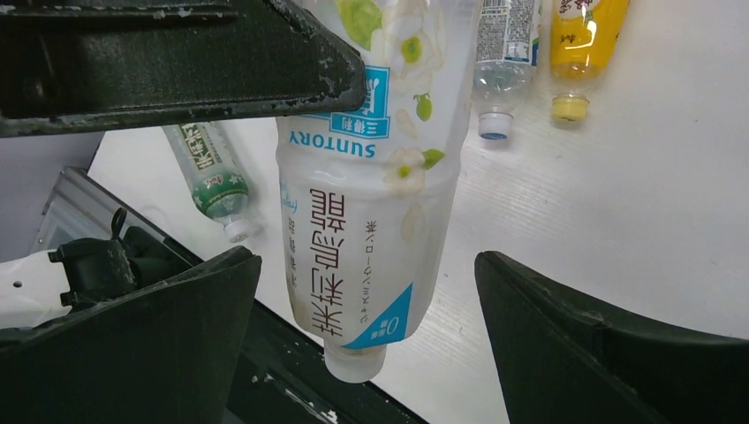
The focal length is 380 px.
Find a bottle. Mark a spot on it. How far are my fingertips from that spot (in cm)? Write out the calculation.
Where the fingertips would meet: pixel (365, 257), depth ≈ 14.9 cm
Bottle: pixel (367, 159), depth ≈ 11.0 cm
Ahead = object depth - fingertip depth = 11.0 - 14.9 = -3.9 cm
Right of the fingertips ≈ 0.1 cm
Down from the fingertips ≈ -3.3 cm
Straight-line distance = √(ahead² + right² + down²) = √((-3.9)² + 0.1² + (-3.3)²) = 5.1 cm
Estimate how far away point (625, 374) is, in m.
0.063
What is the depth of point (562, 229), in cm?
37.0
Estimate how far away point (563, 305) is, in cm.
9.0
